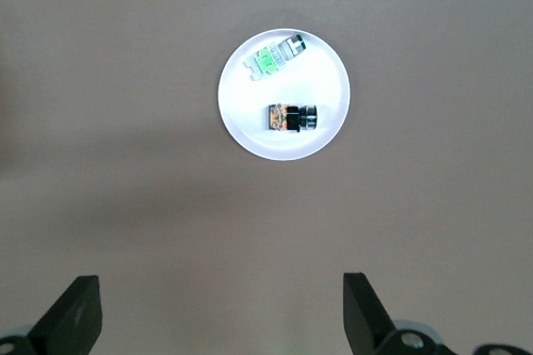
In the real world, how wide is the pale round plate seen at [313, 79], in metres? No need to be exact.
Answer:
0.18 m
